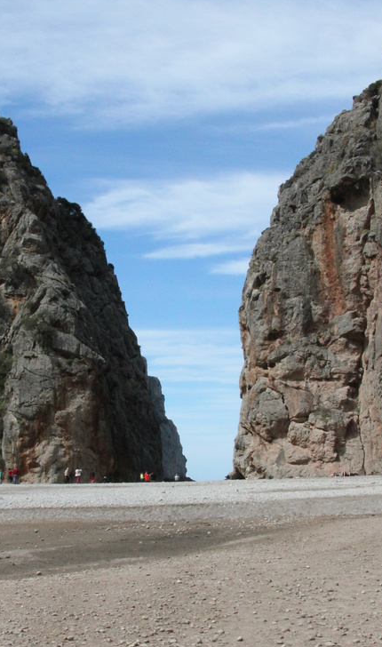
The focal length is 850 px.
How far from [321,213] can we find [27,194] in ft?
77.1

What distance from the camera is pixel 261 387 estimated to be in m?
48.8

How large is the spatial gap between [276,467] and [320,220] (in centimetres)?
1435

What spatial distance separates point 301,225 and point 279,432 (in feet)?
40.6

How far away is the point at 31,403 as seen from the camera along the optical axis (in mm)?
52535

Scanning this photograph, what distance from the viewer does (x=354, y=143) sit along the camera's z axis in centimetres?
4904

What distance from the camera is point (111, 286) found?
7946 cm

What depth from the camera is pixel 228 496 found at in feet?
90.4

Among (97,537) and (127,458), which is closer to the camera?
(97,537)

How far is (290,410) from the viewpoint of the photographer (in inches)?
1838

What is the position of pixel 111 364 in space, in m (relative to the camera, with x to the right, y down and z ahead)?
(-6.27, 3.26, 66.59)

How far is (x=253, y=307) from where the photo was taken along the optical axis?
51.0m

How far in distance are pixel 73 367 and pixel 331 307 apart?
16840 mm

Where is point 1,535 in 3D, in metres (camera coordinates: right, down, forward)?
(-4.90, 5.47, 21.70)

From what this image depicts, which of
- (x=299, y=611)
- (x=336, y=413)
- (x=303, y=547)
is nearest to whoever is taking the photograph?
(x=299, y=611)

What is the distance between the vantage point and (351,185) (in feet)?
157

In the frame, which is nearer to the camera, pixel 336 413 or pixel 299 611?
pixel 299 611

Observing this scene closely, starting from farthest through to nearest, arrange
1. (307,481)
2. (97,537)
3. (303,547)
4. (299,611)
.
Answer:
(307,481)
(97,537)
(303,547)
(299,611)

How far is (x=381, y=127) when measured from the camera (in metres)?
48.6

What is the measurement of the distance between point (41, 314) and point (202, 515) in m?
33.6

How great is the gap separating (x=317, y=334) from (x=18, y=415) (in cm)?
1913

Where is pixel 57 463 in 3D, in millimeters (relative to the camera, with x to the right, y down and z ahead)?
(-8147, 8526, 51325)

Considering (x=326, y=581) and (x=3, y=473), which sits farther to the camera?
(x=3, y=473)
